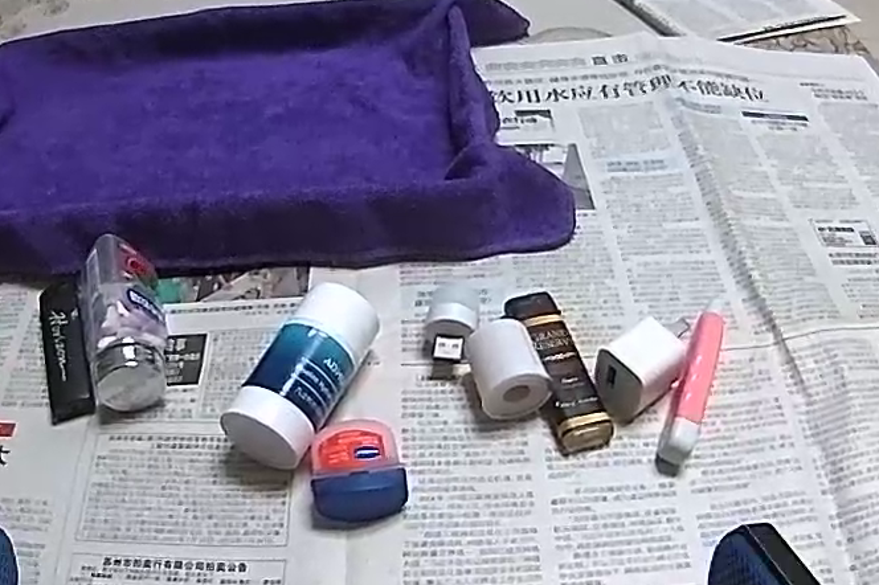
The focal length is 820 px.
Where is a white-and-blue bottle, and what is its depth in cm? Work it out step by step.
Location: (301, 383)
Opposite edges: (248, 459), (357, 293)
Span in pixels = sqrt((357 - 248)**2 + (459 - 293)**2) = 199 px
Real span ~ 8.1 cm
Distance from the camera = focal length * real span / span in pixels = 820 * 8.1 / 199 = 33.4 cm
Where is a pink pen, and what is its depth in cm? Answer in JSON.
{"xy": [691, 389], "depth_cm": 31.1}
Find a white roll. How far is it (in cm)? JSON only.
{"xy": [506, 369], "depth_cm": 31.2}
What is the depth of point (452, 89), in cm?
45.9
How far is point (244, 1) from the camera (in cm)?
61.4
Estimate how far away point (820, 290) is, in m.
0.35
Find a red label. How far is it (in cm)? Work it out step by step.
Location: (359, 474)
Opposite edges: (350, 421), (364, 524)
Span in pixels = sqrt((364 - 350)**2 + (524 - 421)**2) = 104 px
Real span ~ 3.9 cm
Distance from the camera = focal length * real span / span in pixels = 820 * 3.9 / 104 = 30.8 cm
